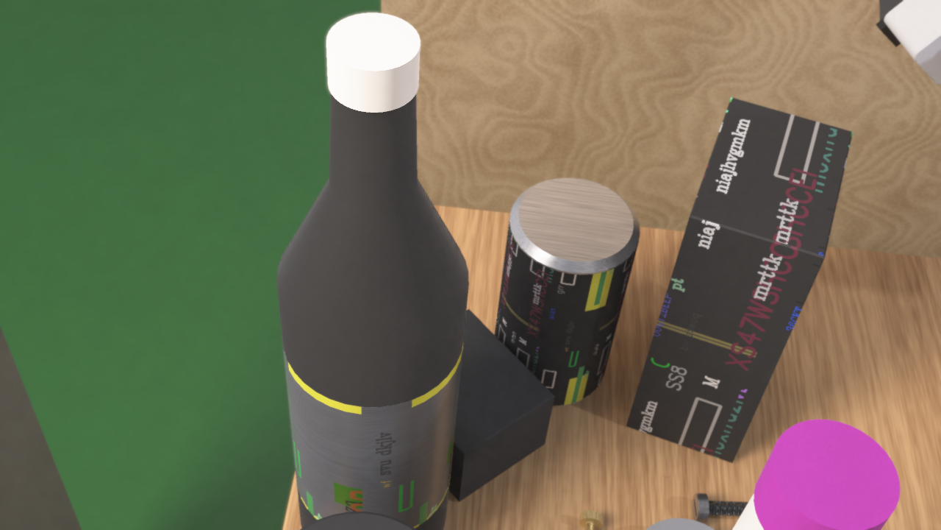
Query: Camera distance of the bottle at (373, 299)? (in m)
Result: ~0.412 m
Query: Camera distance of the bolt at (714, 507)? (in m)
Result: ~0.587 m
Query: Camera distance of the can at (566, 282)? (in m)
Result: ~0.551 m
Query: Camera distance of the box at (740, 276)? (in m)
Result: ~0.517 m
Query: Camera distance of the point at (907, 48)? (in m)
Result: ~0.638 m
Query: Camera distance of the point at (367, 352)? (in m)
Result: ~0.421 m
